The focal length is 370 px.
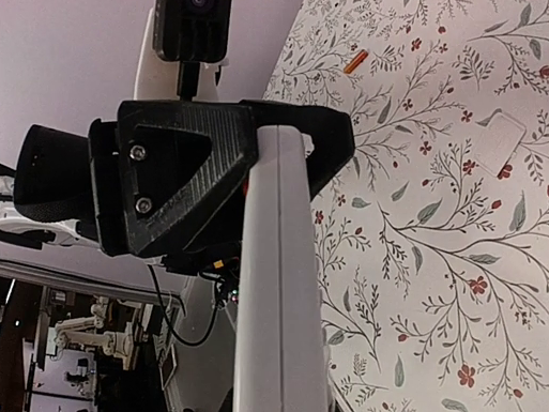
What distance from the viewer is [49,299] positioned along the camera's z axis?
0.945 metres

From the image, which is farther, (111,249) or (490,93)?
(490,93)

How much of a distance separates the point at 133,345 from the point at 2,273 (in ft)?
2.475

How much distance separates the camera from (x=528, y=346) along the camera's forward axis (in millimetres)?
205

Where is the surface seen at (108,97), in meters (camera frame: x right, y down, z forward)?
(-0.337, -0.221, 0.671)

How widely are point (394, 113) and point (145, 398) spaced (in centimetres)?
405.4

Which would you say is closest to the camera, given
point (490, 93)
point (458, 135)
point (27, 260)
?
point (490, 93)

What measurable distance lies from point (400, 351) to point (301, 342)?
0.957 ft

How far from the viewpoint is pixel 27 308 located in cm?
405.9

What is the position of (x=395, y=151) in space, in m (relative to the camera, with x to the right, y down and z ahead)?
(0.130, -0.059, 0.378)

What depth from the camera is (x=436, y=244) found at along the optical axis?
1.002 ft

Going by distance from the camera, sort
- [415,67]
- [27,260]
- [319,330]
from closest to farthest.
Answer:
1. [319,330]
2. [415,67]
3. [27,260]

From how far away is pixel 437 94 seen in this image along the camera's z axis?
0.336 metres

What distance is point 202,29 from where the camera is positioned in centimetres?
16.6

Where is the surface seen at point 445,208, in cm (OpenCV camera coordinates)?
(15.4, 0.1, 30.4)

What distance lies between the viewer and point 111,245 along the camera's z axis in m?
0.157

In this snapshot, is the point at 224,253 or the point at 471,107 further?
the point at 224,253

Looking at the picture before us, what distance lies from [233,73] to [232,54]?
42 millimetres

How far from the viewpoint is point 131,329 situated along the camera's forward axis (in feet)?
4.543

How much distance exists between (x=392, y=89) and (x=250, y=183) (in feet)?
1.193

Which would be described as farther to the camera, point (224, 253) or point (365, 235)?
point (224, 253)

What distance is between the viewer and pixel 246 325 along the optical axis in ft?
0.210

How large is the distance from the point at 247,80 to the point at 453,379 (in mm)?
680
